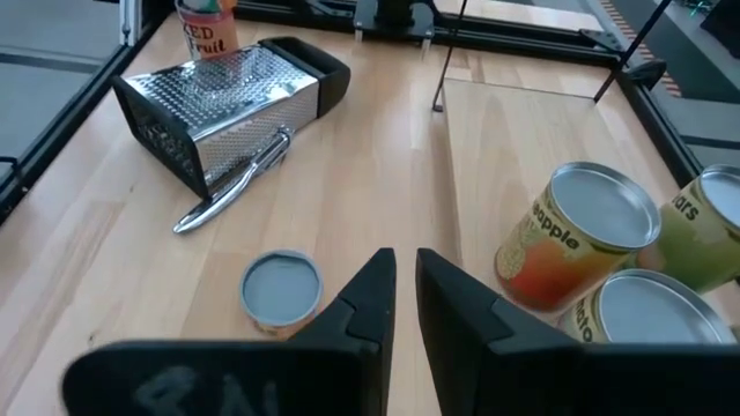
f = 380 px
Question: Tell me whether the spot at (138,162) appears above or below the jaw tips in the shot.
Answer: In the shot, the spot at (138,162) is above the jaw tips.

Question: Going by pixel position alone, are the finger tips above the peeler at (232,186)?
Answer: No.

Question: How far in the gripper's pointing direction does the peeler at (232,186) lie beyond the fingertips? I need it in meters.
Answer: That'd be 0.267 meters.

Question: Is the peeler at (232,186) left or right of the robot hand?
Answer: Left, I think.

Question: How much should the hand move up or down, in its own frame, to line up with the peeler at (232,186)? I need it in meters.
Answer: You'd move 0.057 meters down.

